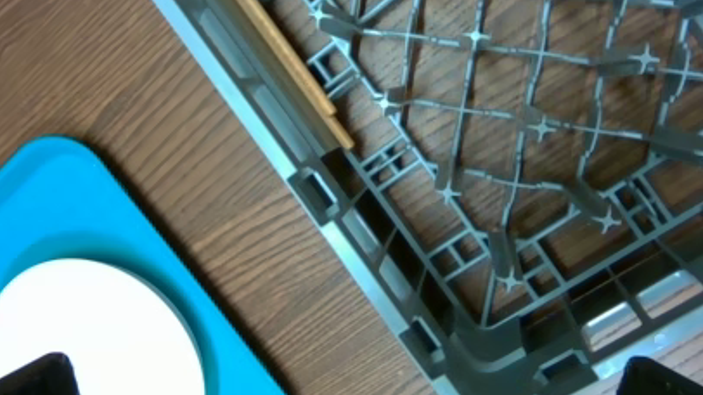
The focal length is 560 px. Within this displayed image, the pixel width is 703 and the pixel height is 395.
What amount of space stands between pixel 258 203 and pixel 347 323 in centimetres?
10.4

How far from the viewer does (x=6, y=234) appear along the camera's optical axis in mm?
438

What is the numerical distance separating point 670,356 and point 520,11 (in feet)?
0.77

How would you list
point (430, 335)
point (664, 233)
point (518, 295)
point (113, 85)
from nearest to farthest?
point (430, 335) → point (664, 233) → point (518, 295) → point (113, 85)

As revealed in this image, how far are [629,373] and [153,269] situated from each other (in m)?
0.38

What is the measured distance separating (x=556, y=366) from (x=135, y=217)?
0.980ft

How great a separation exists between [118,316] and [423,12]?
0.31 meters

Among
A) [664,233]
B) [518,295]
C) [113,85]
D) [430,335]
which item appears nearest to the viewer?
[430,335]

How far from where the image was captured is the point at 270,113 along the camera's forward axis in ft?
0.94

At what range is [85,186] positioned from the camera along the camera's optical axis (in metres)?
0.42

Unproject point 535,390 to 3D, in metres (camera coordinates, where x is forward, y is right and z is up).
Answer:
(0.282, 0.092, -0.096)

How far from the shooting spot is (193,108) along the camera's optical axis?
0.39 metres

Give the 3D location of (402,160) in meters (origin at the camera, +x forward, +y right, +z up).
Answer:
(0.363, 0.033, 0.024)

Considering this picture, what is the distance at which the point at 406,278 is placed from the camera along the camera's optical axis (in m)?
0.33

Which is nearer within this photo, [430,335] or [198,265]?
[430,335]

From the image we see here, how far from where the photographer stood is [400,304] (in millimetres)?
286

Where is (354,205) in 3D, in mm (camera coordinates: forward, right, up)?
(313, 1, -4)

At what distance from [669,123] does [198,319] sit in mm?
342

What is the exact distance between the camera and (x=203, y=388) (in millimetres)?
419

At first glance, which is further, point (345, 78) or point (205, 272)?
point (205, 272)

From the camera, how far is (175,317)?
412 millimetres

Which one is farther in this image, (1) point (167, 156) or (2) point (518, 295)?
(1) point (167, 156)

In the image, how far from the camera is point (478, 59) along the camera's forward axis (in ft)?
1.12
